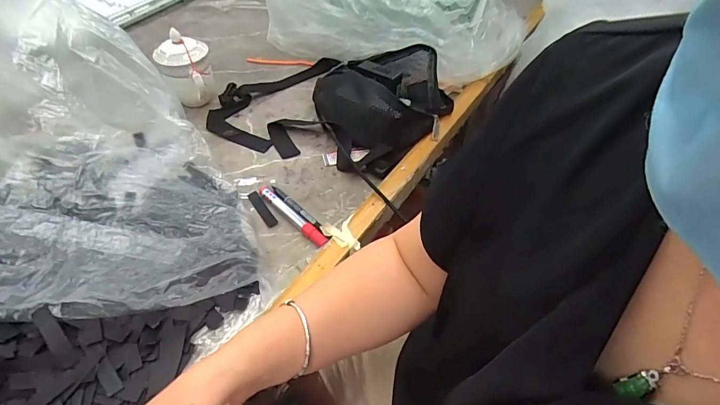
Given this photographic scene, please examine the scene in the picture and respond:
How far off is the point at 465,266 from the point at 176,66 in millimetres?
576

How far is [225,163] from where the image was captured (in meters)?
0.632

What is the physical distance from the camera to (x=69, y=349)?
1.303ft

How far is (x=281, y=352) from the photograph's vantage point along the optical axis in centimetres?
31.9

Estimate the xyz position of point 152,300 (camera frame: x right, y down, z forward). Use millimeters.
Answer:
(-216, 102, 415)

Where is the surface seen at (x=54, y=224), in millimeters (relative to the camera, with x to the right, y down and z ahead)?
(-383, 27, 499)

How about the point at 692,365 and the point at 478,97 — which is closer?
the point at 692,365

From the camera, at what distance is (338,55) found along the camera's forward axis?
790mm

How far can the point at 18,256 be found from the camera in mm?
464

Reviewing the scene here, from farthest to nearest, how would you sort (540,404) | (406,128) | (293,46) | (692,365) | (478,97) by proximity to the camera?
(293,46)
(478,97)
(406,128)
(540,404)
(692,365)

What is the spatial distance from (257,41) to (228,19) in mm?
147

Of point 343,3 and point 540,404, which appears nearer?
point 540,404

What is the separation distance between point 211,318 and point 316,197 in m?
0.219

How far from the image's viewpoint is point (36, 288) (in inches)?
16.99

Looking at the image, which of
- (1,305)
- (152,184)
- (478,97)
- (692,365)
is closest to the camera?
(692,365)

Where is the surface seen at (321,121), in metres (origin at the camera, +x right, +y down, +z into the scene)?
(-0.066, -0.139, 0.680)

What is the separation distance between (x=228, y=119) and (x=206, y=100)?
63mm

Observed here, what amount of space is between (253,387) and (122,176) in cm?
37.8

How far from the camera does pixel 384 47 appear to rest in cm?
72.9

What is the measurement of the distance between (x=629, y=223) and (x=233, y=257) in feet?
1.283

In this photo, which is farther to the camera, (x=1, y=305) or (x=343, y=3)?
(x=343, y=3)

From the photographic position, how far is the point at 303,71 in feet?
2.695

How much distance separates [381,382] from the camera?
490mm
